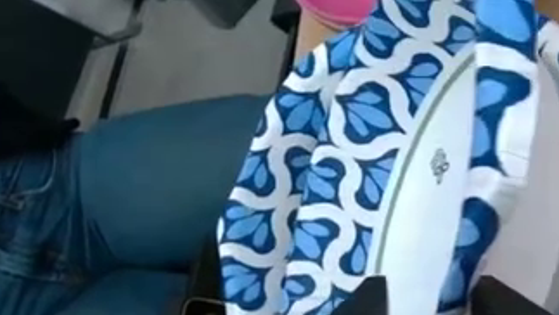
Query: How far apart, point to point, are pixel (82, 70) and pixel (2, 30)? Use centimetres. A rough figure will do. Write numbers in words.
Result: Twenty-nine centimetres
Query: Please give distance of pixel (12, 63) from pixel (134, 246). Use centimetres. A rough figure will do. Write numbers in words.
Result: One hundred seventy-nine centimetres
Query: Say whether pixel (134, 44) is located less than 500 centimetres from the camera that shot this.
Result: Yes
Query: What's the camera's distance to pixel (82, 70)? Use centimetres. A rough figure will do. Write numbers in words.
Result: Two hundred forty-two centimetres
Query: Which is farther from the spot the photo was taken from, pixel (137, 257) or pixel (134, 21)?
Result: Pixel (134, 21)
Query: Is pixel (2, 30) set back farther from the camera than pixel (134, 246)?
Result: Yes
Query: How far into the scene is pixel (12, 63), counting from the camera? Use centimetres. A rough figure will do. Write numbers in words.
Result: Two hundred twenty-eight centimetres
